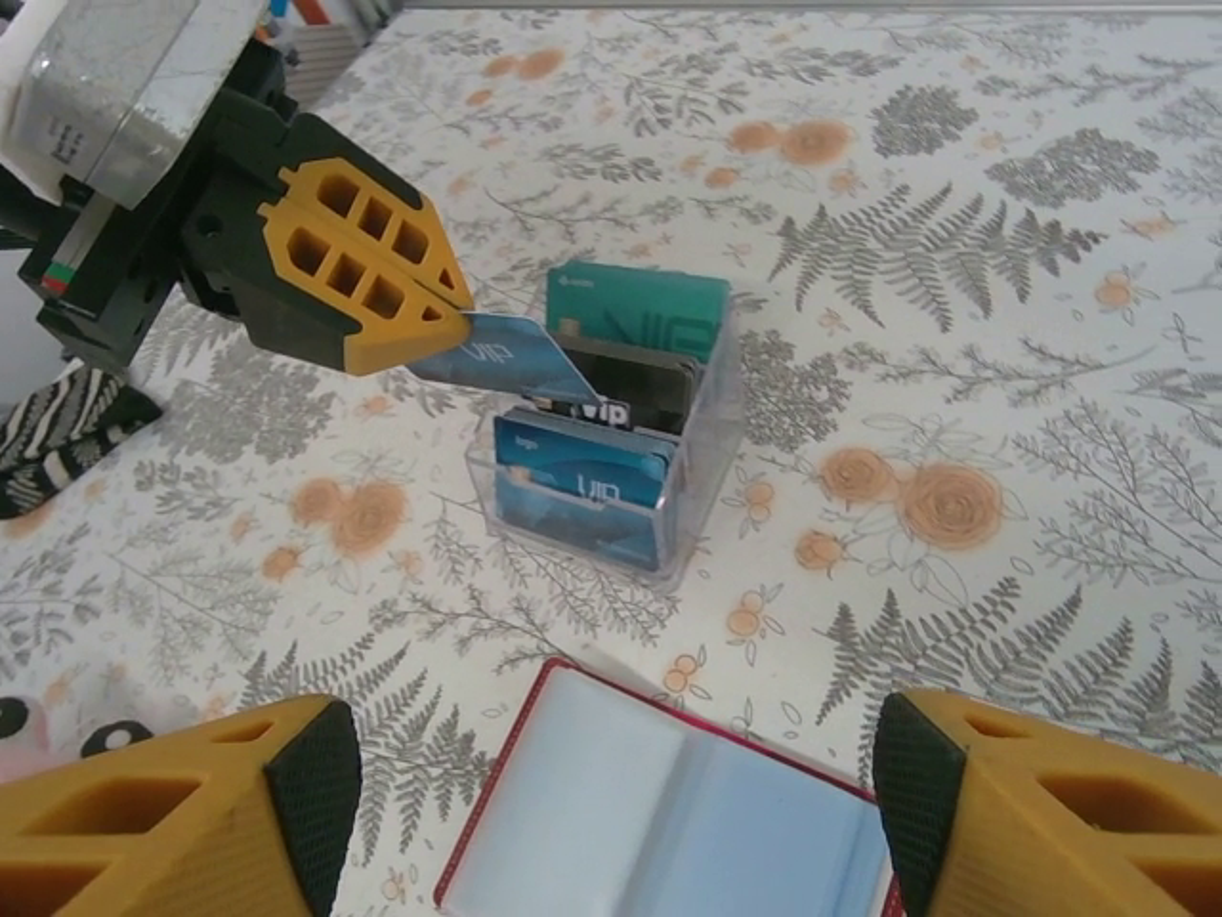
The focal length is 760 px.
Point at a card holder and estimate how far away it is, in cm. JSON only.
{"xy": [646, 543], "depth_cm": 31.7}
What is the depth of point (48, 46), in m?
0.123
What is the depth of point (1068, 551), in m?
0.289
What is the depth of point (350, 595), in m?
0.389
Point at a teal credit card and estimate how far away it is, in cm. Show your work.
Location: (659, 310)
Endpoints: (629, 342), (641, 270)
Apparent size = sqrt((641 - 629)**2 + (342 - 270)**2) = 73 px
Physical size ~ 3.2 cm
Depth = focal length * physical size / apparent size = 760 * 3.2 / 73 = 33.3 cm
